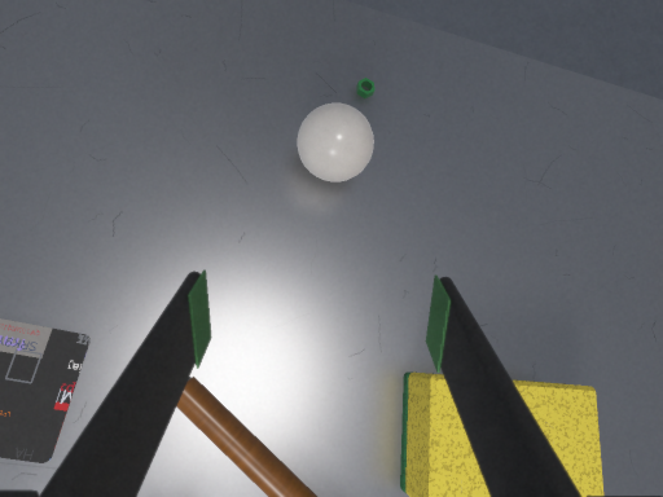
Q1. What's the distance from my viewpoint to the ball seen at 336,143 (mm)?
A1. 205 mm.

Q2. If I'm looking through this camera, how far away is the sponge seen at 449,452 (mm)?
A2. 184 mm.

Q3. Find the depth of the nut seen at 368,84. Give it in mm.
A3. 258 mm.

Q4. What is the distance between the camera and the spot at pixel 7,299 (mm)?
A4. 192 mm.

